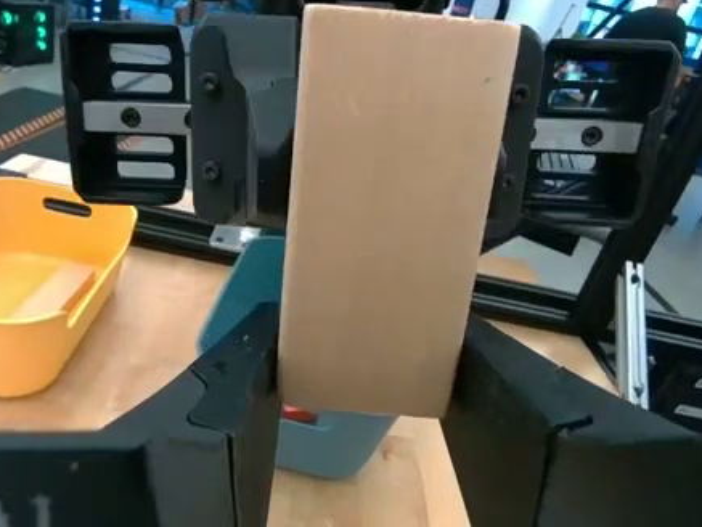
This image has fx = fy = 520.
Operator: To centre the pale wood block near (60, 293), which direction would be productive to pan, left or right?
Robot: Left.
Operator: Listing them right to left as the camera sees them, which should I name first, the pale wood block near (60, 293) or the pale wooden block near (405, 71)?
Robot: The pale wooden block.
